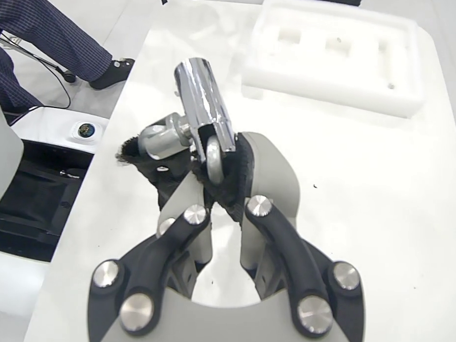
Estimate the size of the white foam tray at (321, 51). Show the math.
Physical span ≈ 30.2 cm
Edge pixels: (249, 43), (420, 67)
Span in pixels = sqrt((420 - 249)^2 + (67 - 43)^2) = 173 px
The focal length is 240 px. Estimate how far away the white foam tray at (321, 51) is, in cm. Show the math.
Distance from the camera = focal length * physical span / span in pixels = 240 * 30.2 / 173 = 41.9 cm
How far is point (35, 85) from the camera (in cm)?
125.8
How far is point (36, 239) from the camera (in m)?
0.673
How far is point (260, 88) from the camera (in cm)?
42.9
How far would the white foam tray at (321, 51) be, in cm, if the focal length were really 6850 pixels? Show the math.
Distance from the camera = focal length * physical span / span in pixels = 6850 * 30.2 / 173 = 1195.8 cm
